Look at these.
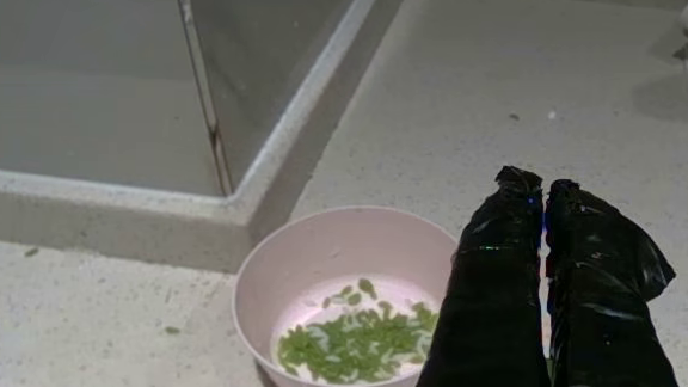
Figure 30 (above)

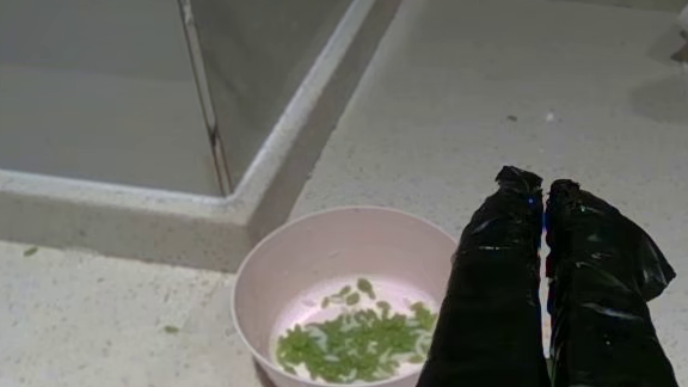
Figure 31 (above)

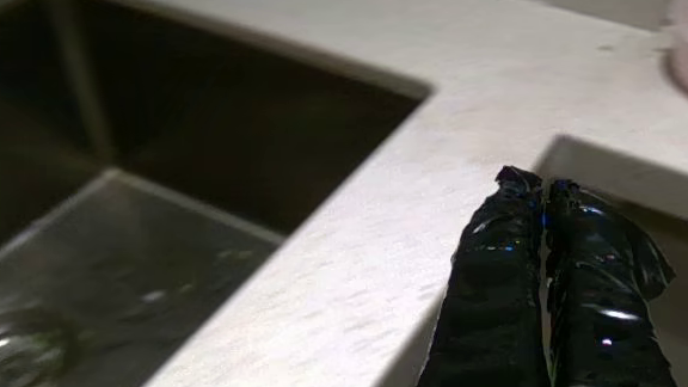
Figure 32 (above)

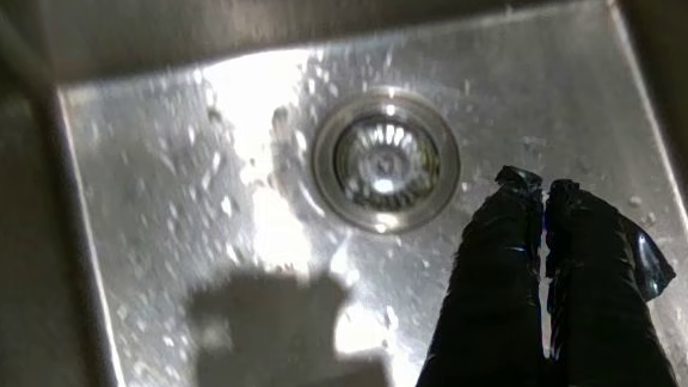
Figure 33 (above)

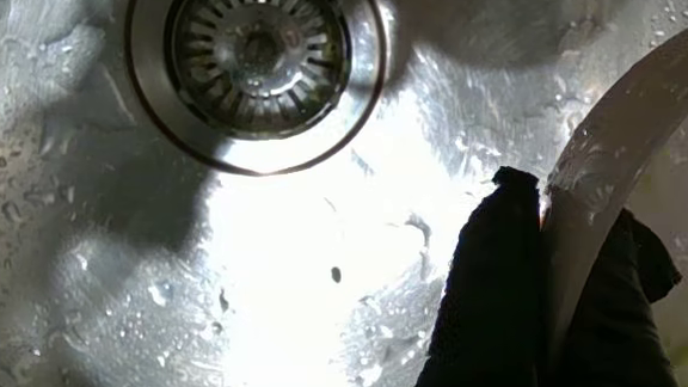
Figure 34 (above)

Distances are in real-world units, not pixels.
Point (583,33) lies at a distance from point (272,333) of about 22.3 centimeters.
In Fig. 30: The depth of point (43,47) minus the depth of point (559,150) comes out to -11.7 centimeters.
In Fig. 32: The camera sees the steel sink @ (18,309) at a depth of 73.4 centimeters.
